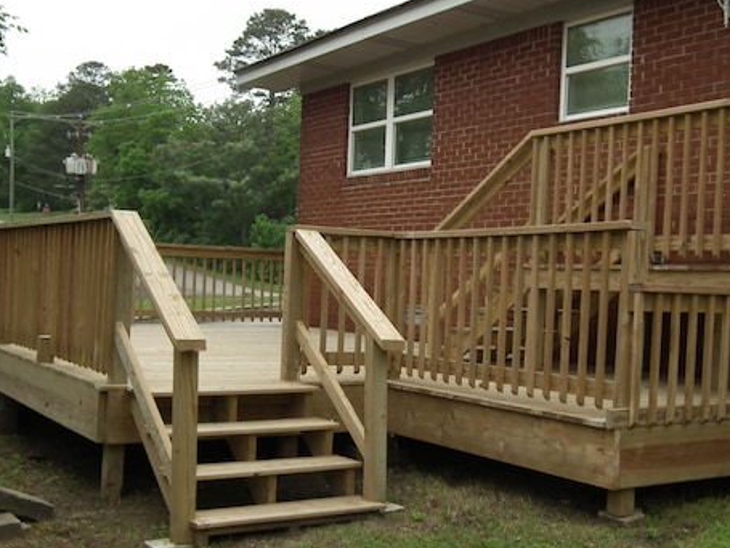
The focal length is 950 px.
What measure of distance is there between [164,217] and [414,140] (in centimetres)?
3766

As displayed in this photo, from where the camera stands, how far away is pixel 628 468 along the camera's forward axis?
4.78 m

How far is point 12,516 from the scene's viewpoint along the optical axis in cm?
476

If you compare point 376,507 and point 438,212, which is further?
point 438,212

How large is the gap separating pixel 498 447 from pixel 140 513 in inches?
80.4

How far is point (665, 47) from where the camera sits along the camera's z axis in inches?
312

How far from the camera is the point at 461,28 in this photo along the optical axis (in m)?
10.0

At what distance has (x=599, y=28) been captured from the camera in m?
8.74

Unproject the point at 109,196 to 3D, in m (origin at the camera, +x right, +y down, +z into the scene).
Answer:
(-14.71, -4.49, 55.58)

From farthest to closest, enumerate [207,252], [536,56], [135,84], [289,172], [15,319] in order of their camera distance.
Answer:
[135,84], [289,172], [207,252], [536,56], [15,319]

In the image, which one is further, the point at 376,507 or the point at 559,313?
the point at 559,313

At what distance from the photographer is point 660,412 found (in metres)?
4.92

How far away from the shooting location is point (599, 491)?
549 centimetres

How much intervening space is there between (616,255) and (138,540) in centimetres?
437

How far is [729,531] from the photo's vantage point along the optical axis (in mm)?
4638

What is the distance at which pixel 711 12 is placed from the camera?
7558mm

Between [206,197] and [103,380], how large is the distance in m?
37.4

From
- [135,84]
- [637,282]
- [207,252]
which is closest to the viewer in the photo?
[637,282]

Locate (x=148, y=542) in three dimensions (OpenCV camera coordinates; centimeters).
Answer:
(-103, 127, 454)

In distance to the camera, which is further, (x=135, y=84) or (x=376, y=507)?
(x=135, y=84)

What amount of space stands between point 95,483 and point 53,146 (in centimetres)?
7533

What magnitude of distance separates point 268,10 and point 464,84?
167 ft

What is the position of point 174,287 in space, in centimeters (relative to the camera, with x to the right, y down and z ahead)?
(-97, 7, 487)
